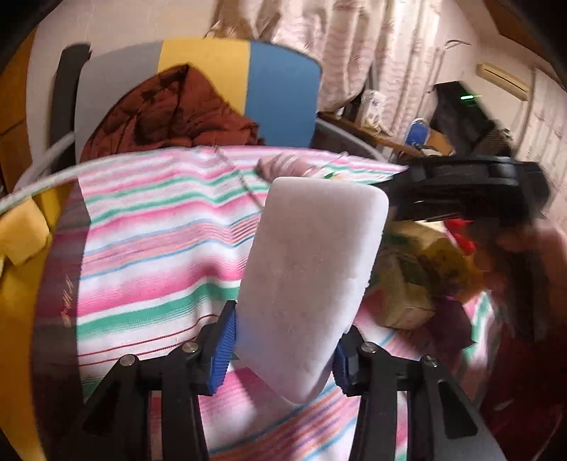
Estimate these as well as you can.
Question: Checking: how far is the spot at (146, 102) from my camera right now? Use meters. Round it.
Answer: 0.55 m

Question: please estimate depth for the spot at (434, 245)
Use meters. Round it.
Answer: 0.17 m

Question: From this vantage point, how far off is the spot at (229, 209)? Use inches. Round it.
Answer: 9 in

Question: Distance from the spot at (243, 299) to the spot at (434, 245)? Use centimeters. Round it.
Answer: 18 cm

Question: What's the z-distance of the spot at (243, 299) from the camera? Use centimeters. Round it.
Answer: 11 cm

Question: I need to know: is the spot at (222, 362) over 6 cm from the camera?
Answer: yes

